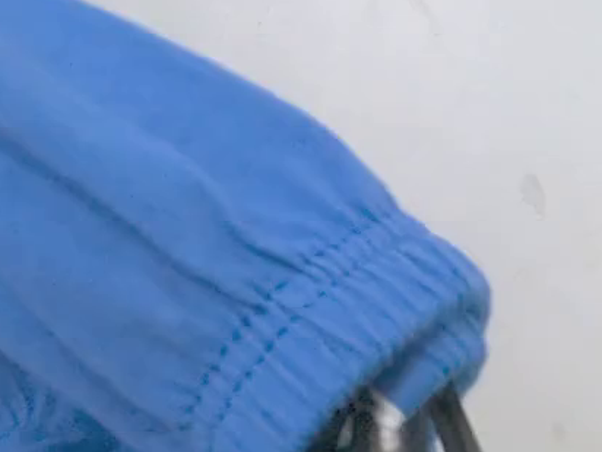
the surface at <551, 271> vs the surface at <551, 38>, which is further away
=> the surface at <551, 271>
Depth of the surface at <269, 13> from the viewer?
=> 331 mm
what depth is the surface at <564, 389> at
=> 359 mm
